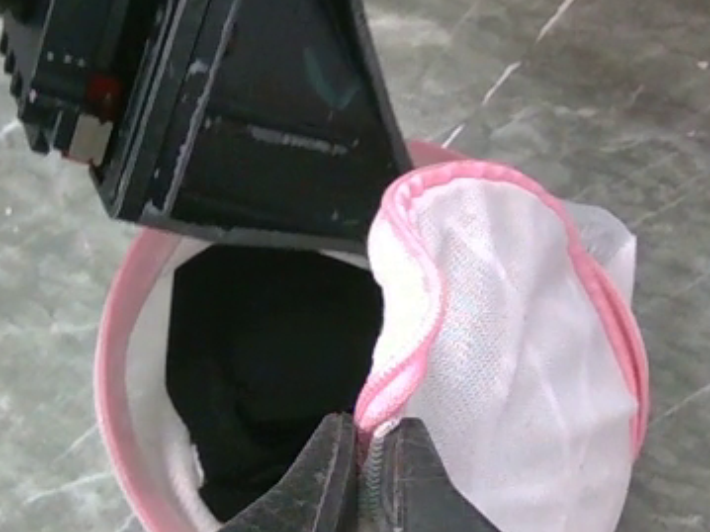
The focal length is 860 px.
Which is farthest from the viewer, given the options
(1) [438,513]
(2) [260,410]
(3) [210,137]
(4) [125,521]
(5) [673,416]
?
(4) [125,521]

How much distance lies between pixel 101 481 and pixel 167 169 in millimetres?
223

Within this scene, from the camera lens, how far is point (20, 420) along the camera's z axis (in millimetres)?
374

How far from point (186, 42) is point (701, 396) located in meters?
0.244

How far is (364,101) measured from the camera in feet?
0.642

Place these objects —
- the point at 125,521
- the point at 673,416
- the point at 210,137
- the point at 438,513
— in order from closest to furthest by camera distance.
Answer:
the point at 438,513 < the point at 210,137 < the point at 673,416 < the point at 125,521

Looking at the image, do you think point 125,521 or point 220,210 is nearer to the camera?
point 220,210

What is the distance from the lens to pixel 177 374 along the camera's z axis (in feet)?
0.919

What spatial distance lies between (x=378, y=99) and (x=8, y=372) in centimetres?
26.0

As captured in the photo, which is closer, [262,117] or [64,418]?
[262,117]

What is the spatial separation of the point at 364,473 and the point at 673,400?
0.235m

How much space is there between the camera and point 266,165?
191 mm

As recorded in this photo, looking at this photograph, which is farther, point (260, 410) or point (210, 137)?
point (260, 410)

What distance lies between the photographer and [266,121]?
18.6 centimetres

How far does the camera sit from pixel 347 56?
0.189 meters

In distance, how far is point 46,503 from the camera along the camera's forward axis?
356 mm

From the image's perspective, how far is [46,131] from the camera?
0.179m

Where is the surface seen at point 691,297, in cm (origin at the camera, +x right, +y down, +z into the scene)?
(13.5, 1.3, 33.6)

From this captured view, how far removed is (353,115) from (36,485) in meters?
0.245

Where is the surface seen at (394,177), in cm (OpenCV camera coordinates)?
(1.0, -2.1, 20.8)

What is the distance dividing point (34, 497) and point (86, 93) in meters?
0.238

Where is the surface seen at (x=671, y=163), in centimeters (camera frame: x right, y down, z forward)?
(13.5, -4.4, 36.1)

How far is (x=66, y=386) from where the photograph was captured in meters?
0.376
